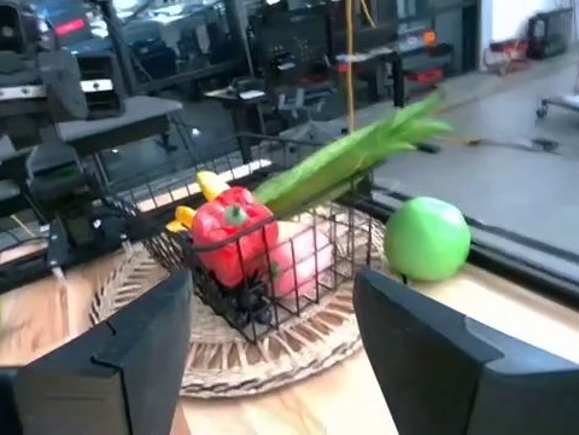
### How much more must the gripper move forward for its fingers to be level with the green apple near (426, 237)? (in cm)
24.4 centimeters

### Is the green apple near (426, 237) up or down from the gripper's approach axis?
down

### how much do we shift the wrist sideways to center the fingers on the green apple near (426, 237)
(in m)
0.163 meters to the right

